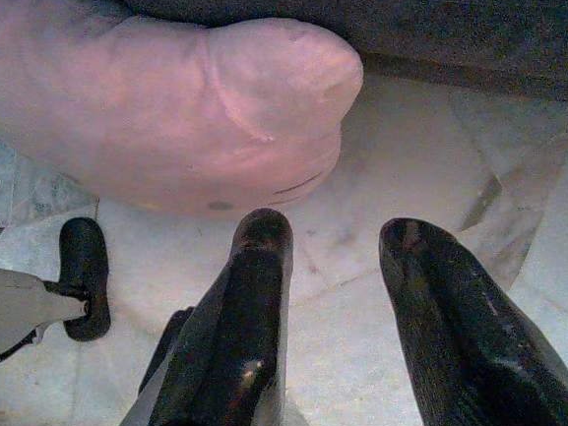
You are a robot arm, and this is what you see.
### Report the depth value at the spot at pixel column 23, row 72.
0.343 m

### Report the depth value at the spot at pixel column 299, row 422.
0.608 m

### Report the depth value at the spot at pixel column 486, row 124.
0.622 m

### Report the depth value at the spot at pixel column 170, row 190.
0.439 m

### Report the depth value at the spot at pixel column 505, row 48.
0.301 m

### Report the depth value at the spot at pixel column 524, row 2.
0.253 m

